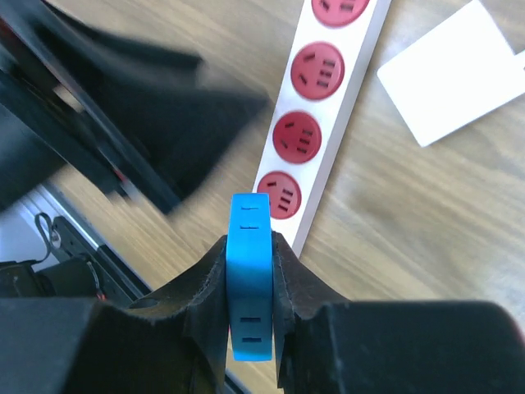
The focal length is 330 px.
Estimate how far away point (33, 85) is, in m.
0.126
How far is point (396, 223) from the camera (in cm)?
22.7
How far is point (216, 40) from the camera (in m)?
0.272
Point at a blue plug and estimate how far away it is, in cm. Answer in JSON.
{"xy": [252, 271], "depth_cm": 11.3}
